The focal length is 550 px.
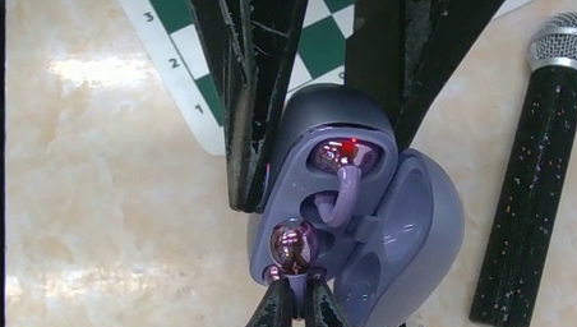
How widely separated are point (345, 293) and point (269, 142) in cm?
4.6

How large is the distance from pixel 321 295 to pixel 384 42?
6.9cm

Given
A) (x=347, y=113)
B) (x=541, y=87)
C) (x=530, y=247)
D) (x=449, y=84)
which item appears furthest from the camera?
(x=449, y=84)

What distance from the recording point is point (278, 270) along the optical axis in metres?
0.145

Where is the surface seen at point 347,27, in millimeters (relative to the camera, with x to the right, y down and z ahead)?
(44, -98, 409)

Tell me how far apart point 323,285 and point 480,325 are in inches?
10.42

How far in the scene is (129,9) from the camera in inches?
15.56

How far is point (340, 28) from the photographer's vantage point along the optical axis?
0.408 m

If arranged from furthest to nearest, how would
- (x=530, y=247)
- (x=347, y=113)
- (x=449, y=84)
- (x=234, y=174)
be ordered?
(x=449, y=84) → (x=530, y=247) → (x=234, y=174) → (x=347, y=113)

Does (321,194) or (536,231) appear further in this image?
(536,231)

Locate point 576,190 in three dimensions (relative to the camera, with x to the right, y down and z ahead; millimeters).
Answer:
(215, 20, 399)

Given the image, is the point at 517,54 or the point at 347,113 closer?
the point at 347,113

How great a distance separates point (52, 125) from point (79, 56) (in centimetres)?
5.1

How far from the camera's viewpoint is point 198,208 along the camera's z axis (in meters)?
0.368

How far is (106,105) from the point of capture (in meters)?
0.378

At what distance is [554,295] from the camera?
37.8 centimetres

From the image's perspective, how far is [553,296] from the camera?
378 mm

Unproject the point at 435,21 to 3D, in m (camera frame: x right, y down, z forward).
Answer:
(0.034, -0.032, 0.127)

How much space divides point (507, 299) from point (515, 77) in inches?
6.78

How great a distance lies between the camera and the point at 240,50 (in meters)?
0.132

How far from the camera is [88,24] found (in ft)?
1.282

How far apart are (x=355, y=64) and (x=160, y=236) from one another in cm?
23.3
